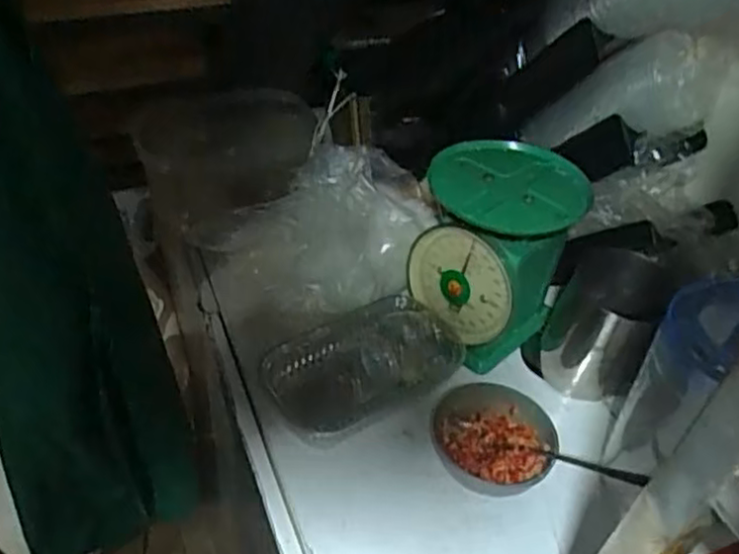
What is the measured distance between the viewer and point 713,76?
689 millimetres

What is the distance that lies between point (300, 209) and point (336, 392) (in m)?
0.232

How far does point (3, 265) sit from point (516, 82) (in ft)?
2.291

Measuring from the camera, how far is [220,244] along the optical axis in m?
0.861

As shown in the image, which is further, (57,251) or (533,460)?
(57,251)

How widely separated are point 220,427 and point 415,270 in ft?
2.023

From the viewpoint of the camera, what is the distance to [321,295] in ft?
2.549

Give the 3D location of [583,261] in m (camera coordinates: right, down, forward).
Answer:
(0.238, -0.017, 0.772)

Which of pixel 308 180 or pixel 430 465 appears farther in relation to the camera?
pixel 308 180

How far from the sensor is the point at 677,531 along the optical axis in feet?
1.265

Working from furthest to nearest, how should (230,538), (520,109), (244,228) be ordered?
1. (230,538)
2. (520,109)
3. (244,228)

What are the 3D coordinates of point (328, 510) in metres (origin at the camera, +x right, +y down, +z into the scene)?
(-0.038, 0.218, 0.632)

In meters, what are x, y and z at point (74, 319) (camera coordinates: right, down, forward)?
(-0.362, 0.052, 0.815)

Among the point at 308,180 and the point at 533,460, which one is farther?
the point at 308,180

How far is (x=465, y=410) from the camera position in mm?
690

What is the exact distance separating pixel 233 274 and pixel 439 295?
26.0 cm

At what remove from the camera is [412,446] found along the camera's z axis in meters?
0.682

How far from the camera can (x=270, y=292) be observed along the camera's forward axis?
2.656 ft

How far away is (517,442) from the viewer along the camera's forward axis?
651 mm

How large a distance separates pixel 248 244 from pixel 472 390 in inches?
13.03

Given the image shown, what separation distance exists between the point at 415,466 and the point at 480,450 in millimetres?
66

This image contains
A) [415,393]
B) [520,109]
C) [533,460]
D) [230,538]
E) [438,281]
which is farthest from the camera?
[230,538]

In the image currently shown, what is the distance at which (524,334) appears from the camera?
82.1 centimetres
